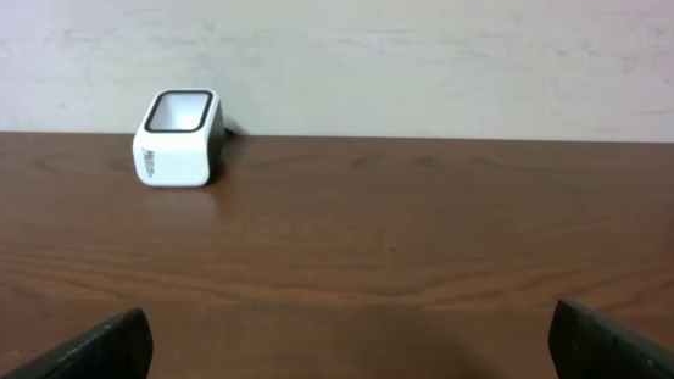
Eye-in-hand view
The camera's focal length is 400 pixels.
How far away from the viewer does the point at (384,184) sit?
0.484 meters
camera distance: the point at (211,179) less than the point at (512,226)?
No
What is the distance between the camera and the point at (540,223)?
0.412 meters
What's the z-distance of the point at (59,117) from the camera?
0.623 meters
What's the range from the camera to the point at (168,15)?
0.538 meters
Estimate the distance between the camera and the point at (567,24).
0.515 meters
